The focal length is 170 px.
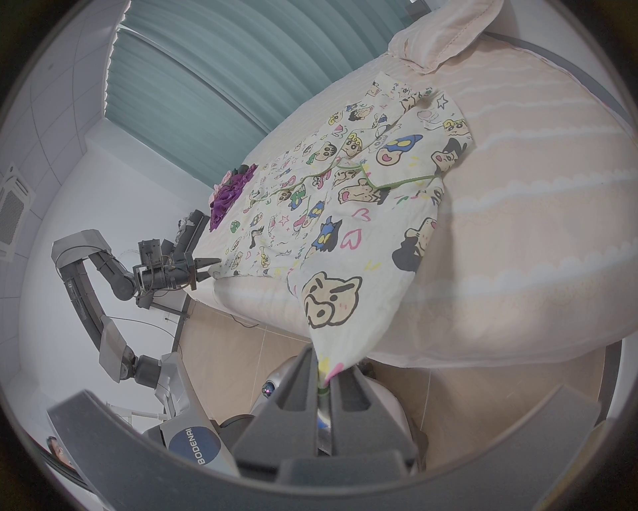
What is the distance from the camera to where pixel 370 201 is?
0.547 feet

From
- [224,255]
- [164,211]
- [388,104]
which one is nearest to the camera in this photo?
[388,104]

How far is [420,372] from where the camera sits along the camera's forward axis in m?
0.397

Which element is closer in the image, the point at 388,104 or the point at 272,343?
the point at 388,104

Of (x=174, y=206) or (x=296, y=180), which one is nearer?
(x=296, y=180)

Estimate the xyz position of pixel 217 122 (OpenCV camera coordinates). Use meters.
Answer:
(-1.125, -1.479, 1.429)

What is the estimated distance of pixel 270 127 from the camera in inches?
58.54

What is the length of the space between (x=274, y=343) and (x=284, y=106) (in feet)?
6.236

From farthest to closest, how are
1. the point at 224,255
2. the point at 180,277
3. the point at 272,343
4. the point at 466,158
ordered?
1. the point at 272,343
2. the point at 224,255
3. the point at 180,277
4. the point at 466,158

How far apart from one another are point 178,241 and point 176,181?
94.5cm

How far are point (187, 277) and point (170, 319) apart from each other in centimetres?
266.2

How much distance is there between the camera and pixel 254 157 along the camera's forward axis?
1.107 m

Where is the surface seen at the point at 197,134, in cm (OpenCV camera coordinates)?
(-148.0, -148.1, 153.6)

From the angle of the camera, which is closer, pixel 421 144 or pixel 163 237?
pixel 421 144

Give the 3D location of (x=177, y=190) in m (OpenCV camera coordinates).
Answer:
(-2.164, -1.011, 2.068)

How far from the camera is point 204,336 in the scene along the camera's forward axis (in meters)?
1.429

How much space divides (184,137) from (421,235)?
8.987 feet

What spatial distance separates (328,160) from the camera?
1.001 ft

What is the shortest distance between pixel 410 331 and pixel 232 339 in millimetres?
1290

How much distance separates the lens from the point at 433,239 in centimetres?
13.7

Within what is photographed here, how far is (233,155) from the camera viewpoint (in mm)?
1829

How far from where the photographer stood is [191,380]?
1.271 meters

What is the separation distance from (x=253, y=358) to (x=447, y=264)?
1.044 metres
